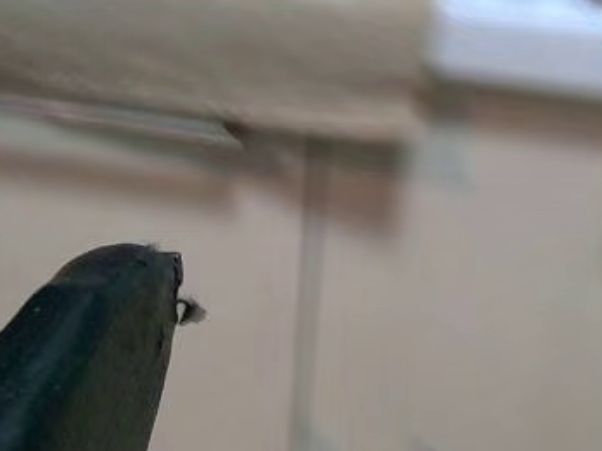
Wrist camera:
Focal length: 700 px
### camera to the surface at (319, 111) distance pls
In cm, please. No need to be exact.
38 cm

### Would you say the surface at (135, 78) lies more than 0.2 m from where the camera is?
yes

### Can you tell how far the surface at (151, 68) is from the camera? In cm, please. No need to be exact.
40 cm

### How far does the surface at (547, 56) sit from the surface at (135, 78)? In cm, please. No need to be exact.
23 cm

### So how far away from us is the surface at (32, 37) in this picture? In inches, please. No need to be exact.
16 in

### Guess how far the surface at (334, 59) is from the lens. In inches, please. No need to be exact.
14 in

